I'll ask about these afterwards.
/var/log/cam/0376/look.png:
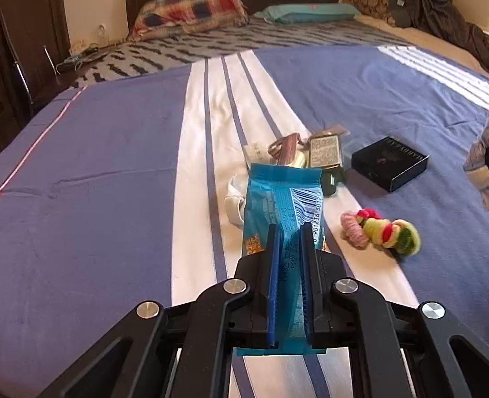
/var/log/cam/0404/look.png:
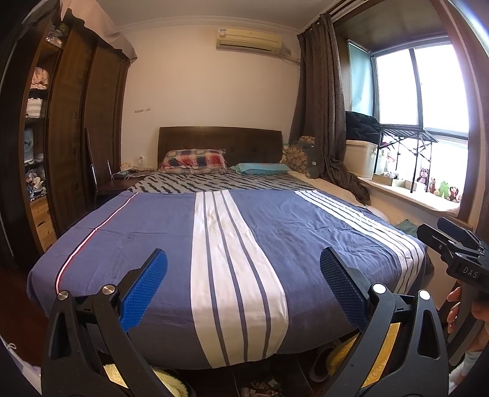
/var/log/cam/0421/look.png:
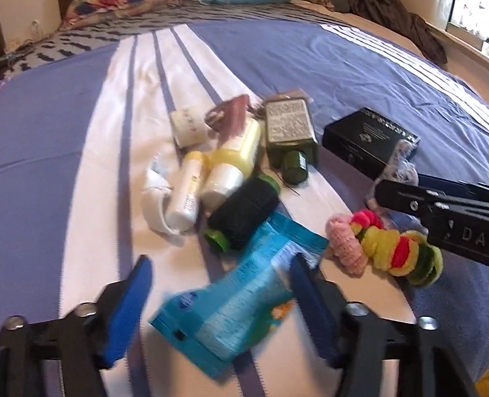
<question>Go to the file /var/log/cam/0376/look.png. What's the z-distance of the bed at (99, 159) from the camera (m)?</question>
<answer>Around 0.425 meters</answer>
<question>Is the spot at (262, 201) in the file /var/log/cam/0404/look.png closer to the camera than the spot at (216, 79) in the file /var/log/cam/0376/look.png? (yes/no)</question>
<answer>No</answer>
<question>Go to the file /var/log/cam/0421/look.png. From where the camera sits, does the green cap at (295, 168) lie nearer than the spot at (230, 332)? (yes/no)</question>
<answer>No</answer>
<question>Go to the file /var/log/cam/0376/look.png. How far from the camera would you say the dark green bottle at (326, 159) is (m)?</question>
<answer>Around 0.308 meters</answer>
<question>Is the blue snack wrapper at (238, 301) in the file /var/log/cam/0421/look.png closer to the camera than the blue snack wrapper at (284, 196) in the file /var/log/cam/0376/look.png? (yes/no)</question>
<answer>Yes</answer>
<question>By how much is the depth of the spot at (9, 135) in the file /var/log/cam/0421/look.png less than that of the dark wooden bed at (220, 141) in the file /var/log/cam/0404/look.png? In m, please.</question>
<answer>1.838 meters</answer>
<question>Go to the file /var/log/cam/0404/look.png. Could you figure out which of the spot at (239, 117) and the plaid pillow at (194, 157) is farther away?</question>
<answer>The spot at (239, 117)</answer>
